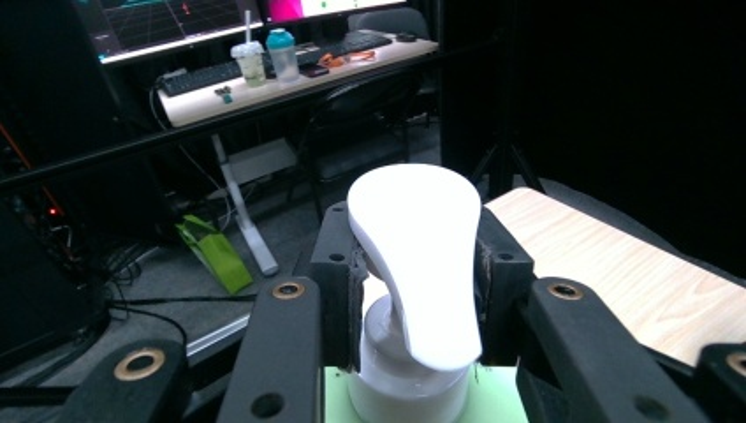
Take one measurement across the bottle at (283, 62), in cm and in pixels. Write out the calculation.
True size: about 16.6 cm
Opposite edges: (277, 29), (287, 82)
Apparent size = sqrt((287 - 277)^2 + (82 - 29)^2) = 54 px
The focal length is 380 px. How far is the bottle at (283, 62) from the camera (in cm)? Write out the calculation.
Depth = focal length * true size / apparent size = 380 * 16.6 / 54 = 116.8 cm
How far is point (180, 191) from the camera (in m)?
2.09
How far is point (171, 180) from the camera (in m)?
2.04
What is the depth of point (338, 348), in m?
0.08
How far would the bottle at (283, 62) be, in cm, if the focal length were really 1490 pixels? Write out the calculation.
Depth = focal length * true size / apparent size = 1490 * 16.6 / 54 = 458.0 cm
